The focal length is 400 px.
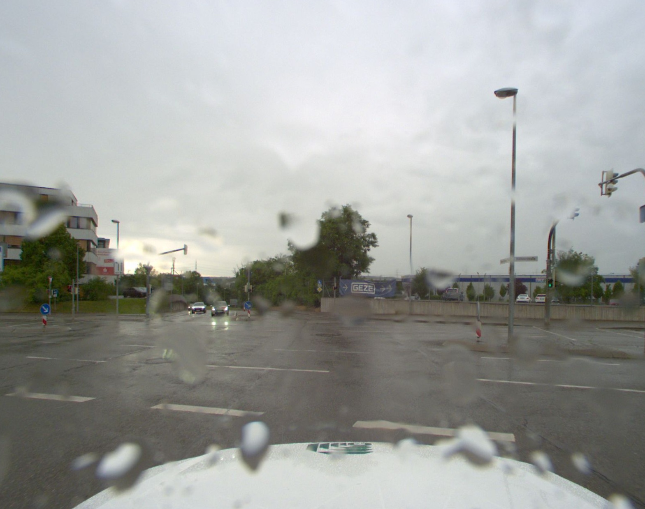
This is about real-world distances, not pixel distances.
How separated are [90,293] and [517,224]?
5428 cm

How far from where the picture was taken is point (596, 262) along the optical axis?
7674 cm

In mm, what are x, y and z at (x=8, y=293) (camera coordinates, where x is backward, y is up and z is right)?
(-46210, -4462, -35630)

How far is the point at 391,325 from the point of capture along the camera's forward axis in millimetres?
21073

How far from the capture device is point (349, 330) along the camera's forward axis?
18455 millimetres

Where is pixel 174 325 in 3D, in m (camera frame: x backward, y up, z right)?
(-24.33, -4.34, -9.02)

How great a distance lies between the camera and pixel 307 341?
45.2 ft

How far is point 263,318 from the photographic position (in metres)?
30.7

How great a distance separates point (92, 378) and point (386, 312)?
2789cm

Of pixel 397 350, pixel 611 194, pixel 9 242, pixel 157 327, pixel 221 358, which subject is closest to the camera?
pixel 221 358

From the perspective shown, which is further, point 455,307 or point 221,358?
point 455,307

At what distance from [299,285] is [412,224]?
29665 mm

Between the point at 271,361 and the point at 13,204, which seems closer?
the point at 271,361

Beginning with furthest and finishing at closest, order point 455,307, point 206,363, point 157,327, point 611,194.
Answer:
point 455,307 > point 157,327 > point 611,194 > point 206,363

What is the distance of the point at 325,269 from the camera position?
41.7 meters

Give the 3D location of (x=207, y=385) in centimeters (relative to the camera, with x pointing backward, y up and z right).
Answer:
(-688, -228, -201)

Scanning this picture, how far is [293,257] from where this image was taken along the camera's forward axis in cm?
5460

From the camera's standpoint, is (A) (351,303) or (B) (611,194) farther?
(A) (351,303)

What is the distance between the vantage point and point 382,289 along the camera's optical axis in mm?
34407

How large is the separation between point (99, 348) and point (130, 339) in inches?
107

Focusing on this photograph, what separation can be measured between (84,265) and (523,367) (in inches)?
2468

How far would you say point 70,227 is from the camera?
190 feet

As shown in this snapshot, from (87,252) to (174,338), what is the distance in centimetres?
4992
